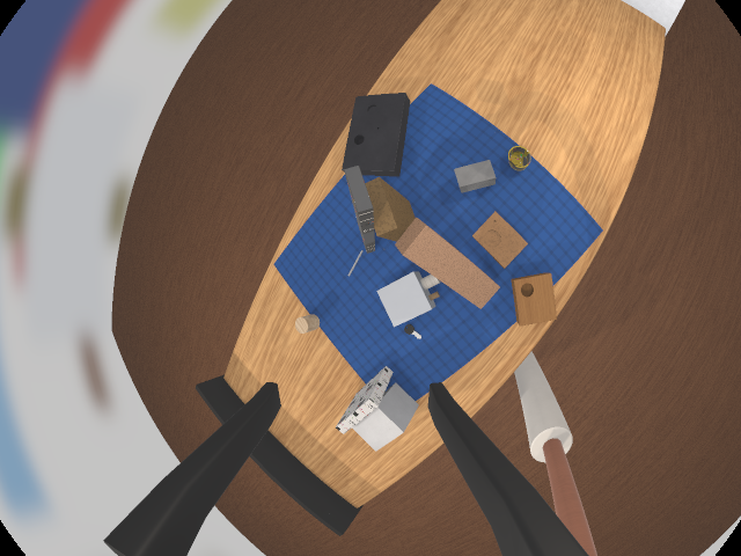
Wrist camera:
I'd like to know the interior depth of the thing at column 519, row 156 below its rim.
About 2 cm.
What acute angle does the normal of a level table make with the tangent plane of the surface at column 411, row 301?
About 90°.
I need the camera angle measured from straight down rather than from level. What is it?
About 23°.
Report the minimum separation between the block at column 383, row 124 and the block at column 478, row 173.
About 11 cm.
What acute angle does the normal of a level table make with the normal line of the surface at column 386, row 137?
About 0°.
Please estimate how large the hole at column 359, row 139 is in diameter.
About 2 cm.
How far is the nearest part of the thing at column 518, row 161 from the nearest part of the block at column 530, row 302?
About 18 cm.
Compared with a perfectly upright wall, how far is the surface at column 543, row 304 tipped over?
About 90°.
